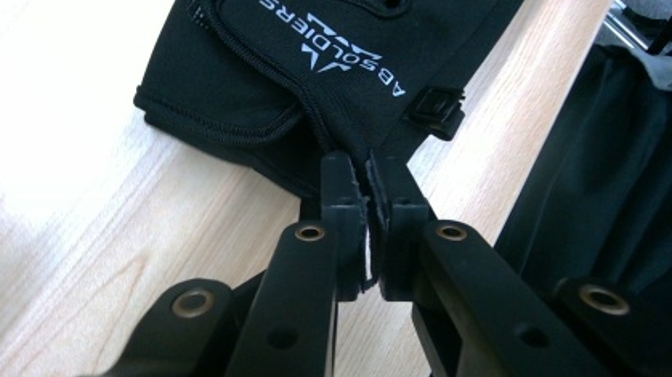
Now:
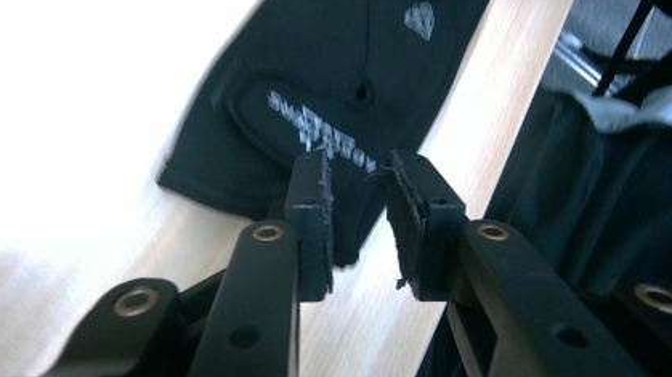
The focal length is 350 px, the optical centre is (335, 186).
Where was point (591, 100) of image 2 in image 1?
[647, 56]
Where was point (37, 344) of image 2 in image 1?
[15, 304]
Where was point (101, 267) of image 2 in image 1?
[87, 220]
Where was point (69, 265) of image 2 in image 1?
[50, 217]
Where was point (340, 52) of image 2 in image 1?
out of view
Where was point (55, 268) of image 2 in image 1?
[33, 220]
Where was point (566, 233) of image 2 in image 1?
[617, 203]
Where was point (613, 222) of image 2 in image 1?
out of view
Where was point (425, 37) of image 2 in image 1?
out of view
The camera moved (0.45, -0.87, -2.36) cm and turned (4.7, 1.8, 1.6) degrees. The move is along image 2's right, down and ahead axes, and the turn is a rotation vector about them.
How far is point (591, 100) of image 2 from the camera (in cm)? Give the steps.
Match in image 1: (647, 56)
Lens distortion: small
With the camera's turn undone = (647, 56) rotated by (-4.7, -1.8, -1.6) degrees = (617, 83)
Disparity in x = 617 - 591 = 26 px
Pixels from centre = 617 - 335 = 282 px
Depth = (focal length * move right - pixels from centre * move ahead) / disparity = (350 * 0.45 - 282 * (-2.36)) / 26 = (157.5 - (-665.52)) / 26 = 823.02 / 26 = 31.7 cm
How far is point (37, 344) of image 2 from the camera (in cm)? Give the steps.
Match in image 1: (15, 304)
Lens distortion: small
With the camera's turn undone = (15, 304) rotated by (-4.7, -1.8, -1.6) degrees = (-13, 351)
Disparity in x = -13 - 37 = -50 px
Pixels from centre = -13 - 335 = -348 px
Depth = (focal length * move right - pixels from centre * move ahead) / disparity = (350 * 0.45 - (-348) * (-2.36)) / (-50) = (157.5 - 821.28) / (-50) = -663.78 / (-50) = 13.3 cm
